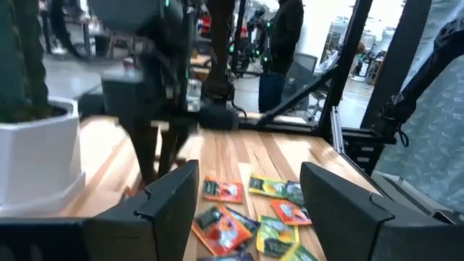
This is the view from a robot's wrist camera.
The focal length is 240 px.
I'm teleoperating. How do I nudge the gripper in its own frame to get to the orange packet at (x=292, y=214)? Give it in inches. Reply in plain English.
3.6 inches to the right, 8.6 inches down and 9.4 inches forward to reach the orange packet at (x=292, y=214).
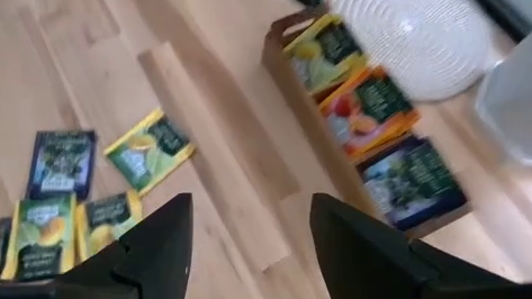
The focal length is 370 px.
I'm teleoperating. How do I nudge the gripper in its own frame to get to the yellow packet at (x=41, y=248)? Give it in inches. Reply in plain English.
7.2 inches to the left, 6.2 inches down and 7.4 inches forward to reach the yellow packet at (x=41, y=248).
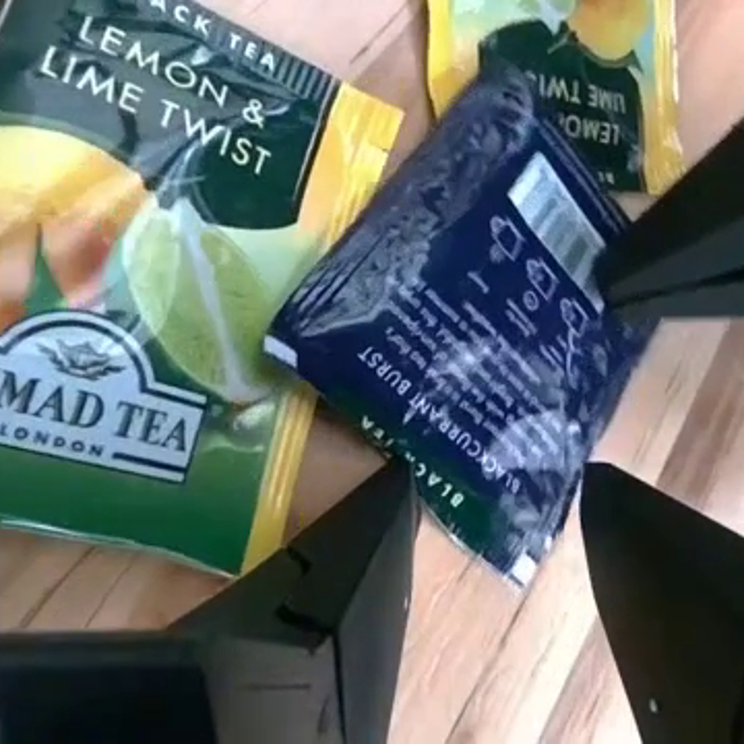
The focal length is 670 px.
I'm teleoperating. How do I nudge the gripper in its own frame to get to the green packet at (x=21, y=331)? Give it in inches. Reply in plain English.
2.2 inches to the left, 1.3 inches up and 1.0 inches back to reach the green packet at (x=21, y=331).
